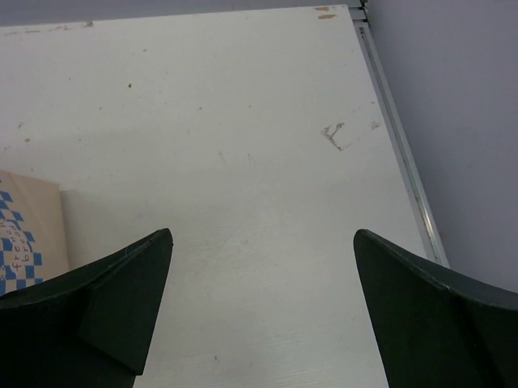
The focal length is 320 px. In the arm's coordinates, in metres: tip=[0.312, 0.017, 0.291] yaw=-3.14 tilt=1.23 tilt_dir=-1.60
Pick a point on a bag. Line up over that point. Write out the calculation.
Bag: at (31, 233)
Spot straight below the gripper: (249, 287)
Error right in the picture ≈ -0.223 m
Error up in the picture ≈ 0.041 m
Picture right, in the arm's axes = (cos(yaw), sin(yaw)) = (cos(-3.14), sin(-3.14)) = (-1.000, -0.002)
Picture up, in the arm's axes = (-sin(yaw), cos(yaw)) = (0.002, -1.000)
Move = error right · picture right + error up · picture up = -0.223 · (-1.000, -0.002) + 0.041 · (0.002, -1.000) = (0.223, -0.041) m
Target = tip + move = (0.312, 0.017) + (0.223, -0.041) = (0.535, -0.024) m
Distance to move = √(0.223² + (-0.041)²) = 0.227 m
Lined up to begin with (within 0.02 m)? 0.227 ≥ 0.02, so no
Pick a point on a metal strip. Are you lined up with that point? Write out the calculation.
Metal strip: at (408, 178)
Spot straight below the gripper: (249, 287)
Error right in the picture ≈ 0.241 m
Error up in the picture ≈ 0.164 m
Picture right, in the arm's axes = (cos(yaw), sin(yaw)) = (cos(-3.14), sin(-3.14)) = (-1.000, -0.002)
Picture up, in the arm's axes = (-sin(yaw), cos(yaw)) = (0.002, -1.000)
Move = error right · picture right + error up · picture up = 0.241 · (-1.000, -0.002) + 0.164 · (0.002, -1.000) = (-0.241, -0.164) m
Target = tip + move = (0.312, 0.017) + (-0.241, -0.164) = (0.071, -0.147) m
Distance to move = √((-0.241)² + (-0.164)²) = 0.292 m
Lined up (within 0.02 m)? 0.292 ≥ 0.02, so no
